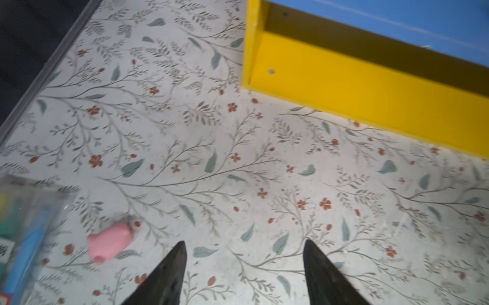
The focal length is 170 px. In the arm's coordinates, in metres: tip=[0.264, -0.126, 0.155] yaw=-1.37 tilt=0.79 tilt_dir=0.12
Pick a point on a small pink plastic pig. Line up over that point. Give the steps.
Small pink plastic pig: pixel (111, 241)
Where the gripper would land: (234, 229)
Gap right in the picture ≈ -0.140 m
Gap up in the picture ≈ -0.009 m
Picture right, in the arm's axes = (cos(yaw), sin(yaw)) = (cos(-1.37), sin(-1.37)) = (0.199, -0.980)
Picture up, in the arm's axes = (-sin(yaw), cos(yaw)) = (0.980, 0.199)
Move = gap right × picture right + gap up × picture up = -0.140 × (0.199, -0.980) + (-0.009) × (0.980, 0.199) = (-0.037, 0.135) m
Target = tip + move = (0.264, -0.126) + (-0.037, 0.135) = (0.227, 0.009) m
Distance to move = √((-0.037)² + 0.135²) = 0.140 m
Lined up already (within 0.02 m)? 0.140 ≥ 0.02, so no
